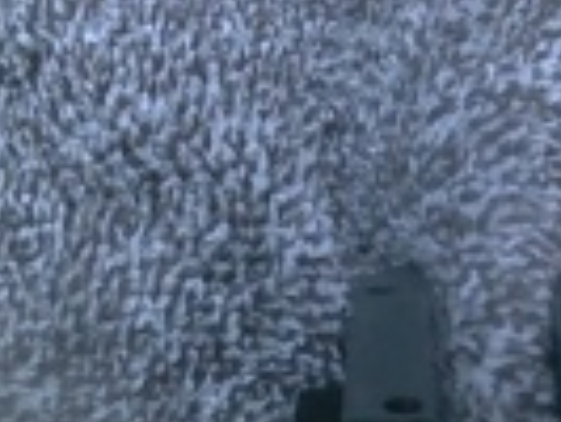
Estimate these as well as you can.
Comparing the spot at (533,289) and the spot at (82,179), the smaller distance from the camera belongs to the spot at (533,289).
Between the spot at (200,415) and the spot at (94,141), the nearer to the camera turns out to be the spot at (200,415).
The straight-line distance between the grey cloth near (120,242) and the spot at (94,141) is 0.6 in.
The distance from the camera to the grey cloth near (120,242) is 4.4 in.
The distance of the spot at (82,179) from the spot at (255,373) is about 1.4 in.
Relative to the camera, the spot at (255,373) sits at a depth of 3.9 in.
